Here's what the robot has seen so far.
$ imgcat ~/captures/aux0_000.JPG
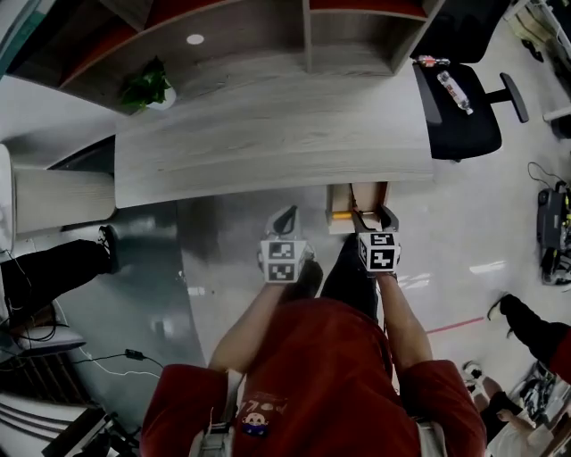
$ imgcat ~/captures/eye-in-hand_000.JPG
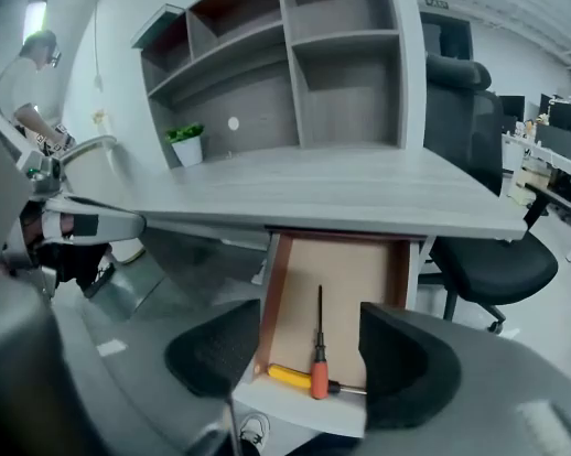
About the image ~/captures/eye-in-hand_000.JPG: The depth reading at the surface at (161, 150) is 643 millimetres.
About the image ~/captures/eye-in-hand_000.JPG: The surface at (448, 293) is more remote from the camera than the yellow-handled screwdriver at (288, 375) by 298 millimetres.
